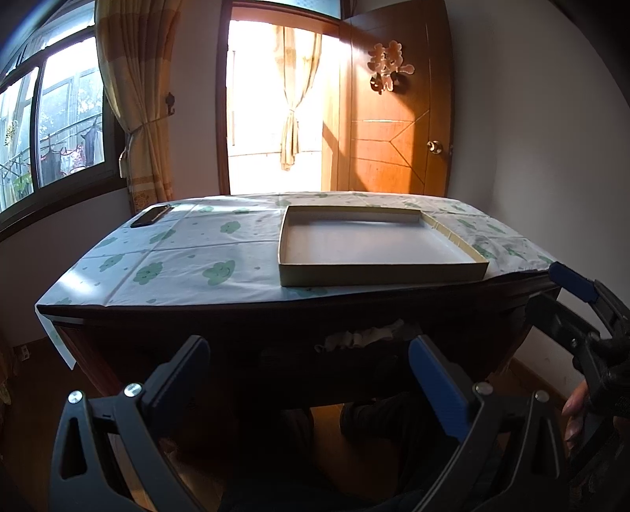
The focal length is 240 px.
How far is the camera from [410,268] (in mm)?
259

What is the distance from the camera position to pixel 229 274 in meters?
0.285

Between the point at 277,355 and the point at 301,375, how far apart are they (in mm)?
39

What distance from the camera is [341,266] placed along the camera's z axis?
25.6 centimetres

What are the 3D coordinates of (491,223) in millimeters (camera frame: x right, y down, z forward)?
(537, -136, 540)

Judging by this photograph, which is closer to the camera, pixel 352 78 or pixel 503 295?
pixel 503 295

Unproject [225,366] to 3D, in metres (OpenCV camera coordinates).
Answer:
(-0.100, 0.117, 0.266)

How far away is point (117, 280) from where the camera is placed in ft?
0.864

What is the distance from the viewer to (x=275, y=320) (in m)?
0.248

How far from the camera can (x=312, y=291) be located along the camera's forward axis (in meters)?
0.255

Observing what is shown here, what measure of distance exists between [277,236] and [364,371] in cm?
24.9

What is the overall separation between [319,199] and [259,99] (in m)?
2.465

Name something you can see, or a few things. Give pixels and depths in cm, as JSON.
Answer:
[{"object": "black phone", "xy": [151, 216], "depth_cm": 51.6}, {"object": "open wooden door", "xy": [393, 118], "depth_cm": 96.7}, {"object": "shallow cardboard tray", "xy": [378, 272], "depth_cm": 26.0}, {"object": "green-patterned cloth", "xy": [177, 268], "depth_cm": 29.6}, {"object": "dark drawer", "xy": [354, 355], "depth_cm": 26.3}]

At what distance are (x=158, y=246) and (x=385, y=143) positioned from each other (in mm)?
1148

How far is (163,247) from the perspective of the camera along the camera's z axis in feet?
1.161

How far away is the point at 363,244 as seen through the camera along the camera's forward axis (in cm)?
36.6

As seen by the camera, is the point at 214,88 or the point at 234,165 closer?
the point at 214,88

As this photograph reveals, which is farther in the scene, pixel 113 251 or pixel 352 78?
pixel 352 78
